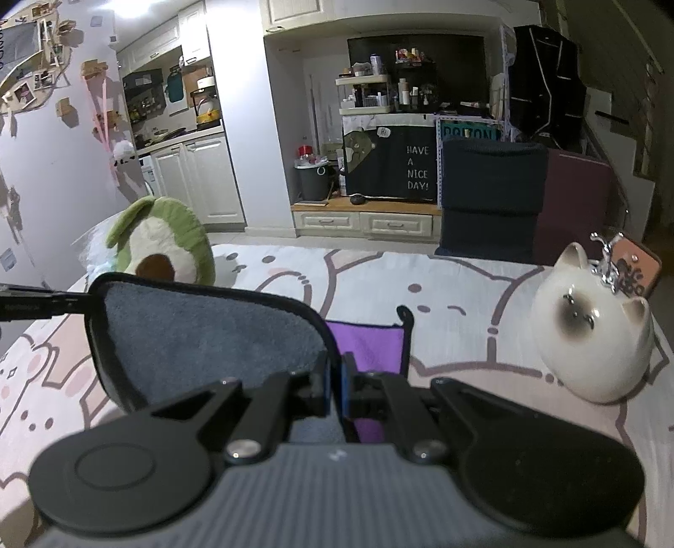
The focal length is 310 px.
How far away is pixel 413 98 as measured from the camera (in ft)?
5.263

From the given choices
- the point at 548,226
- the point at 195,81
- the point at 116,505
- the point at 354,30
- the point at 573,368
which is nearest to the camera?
the point at 116,505

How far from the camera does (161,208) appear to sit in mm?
429

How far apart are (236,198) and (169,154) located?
783 mm

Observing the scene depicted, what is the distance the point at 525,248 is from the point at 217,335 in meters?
1.155

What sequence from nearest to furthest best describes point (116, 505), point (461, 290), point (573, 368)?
point (116, 505), point (573, 368), point (461, 290)

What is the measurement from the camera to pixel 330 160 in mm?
2167

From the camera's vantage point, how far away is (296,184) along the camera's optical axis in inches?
86.66

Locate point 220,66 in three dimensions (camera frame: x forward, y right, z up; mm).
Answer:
(1663, -807, 1516)

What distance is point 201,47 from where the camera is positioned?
161.6 centimetres

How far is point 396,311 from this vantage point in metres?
0.397

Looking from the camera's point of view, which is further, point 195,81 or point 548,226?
point 195,81

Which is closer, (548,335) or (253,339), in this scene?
(253,339)

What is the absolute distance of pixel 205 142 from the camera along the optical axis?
209.5cm

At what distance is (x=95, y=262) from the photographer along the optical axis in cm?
43.1

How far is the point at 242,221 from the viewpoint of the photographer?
96.27 inches

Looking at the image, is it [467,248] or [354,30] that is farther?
[354,30]

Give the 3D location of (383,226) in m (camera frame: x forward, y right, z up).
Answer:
(2.060, 0.309, 0.400)

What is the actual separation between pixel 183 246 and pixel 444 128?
1.690 m

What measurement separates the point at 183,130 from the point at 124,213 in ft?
8.389

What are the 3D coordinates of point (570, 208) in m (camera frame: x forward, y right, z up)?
(1.312, 1.262, 0.422)

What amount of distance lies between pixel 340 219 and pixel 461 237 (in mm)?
1187

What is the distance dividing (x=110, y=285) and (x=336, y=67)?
233.8cm
